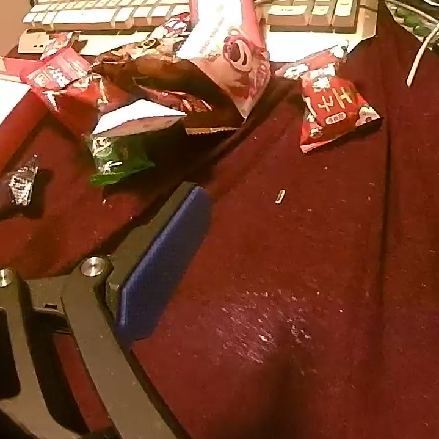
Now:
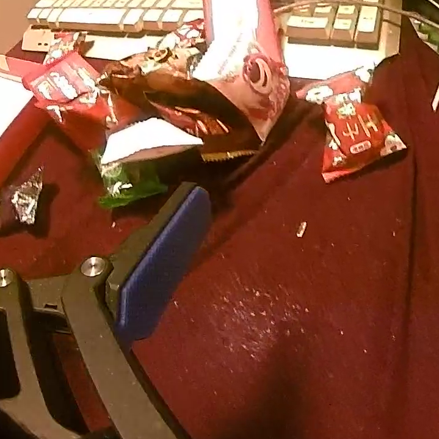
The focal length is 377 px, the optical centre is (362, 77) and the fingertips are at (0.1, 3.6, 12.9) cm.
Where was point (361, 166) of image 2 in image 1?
[337, 137]
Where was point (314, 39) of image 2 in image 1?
[294, 26]
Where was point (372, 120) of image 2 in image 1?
[346, 93]
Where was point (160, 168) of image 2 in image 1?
[147, 143]
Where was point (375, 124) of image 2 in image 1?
[350, 96]
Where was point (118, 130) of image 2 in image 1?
[108, 112]
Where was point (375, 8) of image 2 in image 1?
out of view
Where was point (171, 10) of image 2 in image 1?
[160, 6]
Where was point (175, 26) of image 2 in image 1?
[163, 20]
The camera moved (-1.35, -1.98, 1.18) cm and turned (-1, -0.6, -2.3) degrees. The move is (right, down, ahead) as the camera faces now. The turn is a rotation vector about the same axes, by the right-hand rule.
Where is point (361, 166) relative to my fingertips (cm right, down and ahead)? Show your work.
Same point in image 1: (337, 137)
Lens distortion: small
With the camera's turn undone = (337, 137) rotated by (1, 0.6, 2.3) degrees = (339, 129)
Disparity in y = 129 − 166 = -37 px
Pixels from centre = 129 − 77 = 52 px
Depth = (focal length × move down − pixels from centre × move ahead) ÷ disparity = (377 × (-1.98) − 52 × 1.18) ÷ (-37) = (-746.46 − 61.36) ÷ (-37) = -807.82 ÷ (-37) = 21.8 cm
Right of the camera = (x − centre x) × depth ÷ focal length = (361 − 362) × 21.8 ÷ 377 = -0.1 cm
Down from the camera = (y − centre y) × depth ÷ focal length = (166 − 77) × 21.8 ÷ 377 = 5.1 cm
From the fingertips = (right, down, depth) − fingertips = (-0.1, 5.1, 21.8) − (0.1, 3.6, 12.9) = (-0.2, 1.5, 8.9) cm
Between the fingers? no
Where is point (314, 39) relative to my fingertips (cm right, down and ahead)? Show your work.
Same point in image 1: (294, 26)
Lens distortion: small
With the camera's turn undone = (294, 26) rotated by (1, 0.6, 2.3) degrees = (300, 17)
Disparity in y = 17 − 39 = -22 px
Pixels from centre = 17 − 77 = -60 px
Depth = (focal length × move down − pixels from centre × move ahead) ÷ disparity = (377 × (-1.98) − (-60) × 1.18) ÷ (-22) = (-746.46 − (-70.8)) ÷ (-22) = -675.66 ÷ (-22) = 30.7 cm
Right of the camera = (x − centre x) × depth ÷ focal length = (314 − 362) × 30.7 ÷ 377 = -3.9 cm
Down from the camera = (y − centre y) × depth ÷ focal length = (39 − 77) × 30.7 ÷ 377 = -3.1 cm
From the fingertips = (right, down, depth) − fingertips = (-3.9, -3.1, 30.7) − (0.1, 3.6, 12.9) = (-4.0, -6.7, 17.8) cm
Between the fingers? no
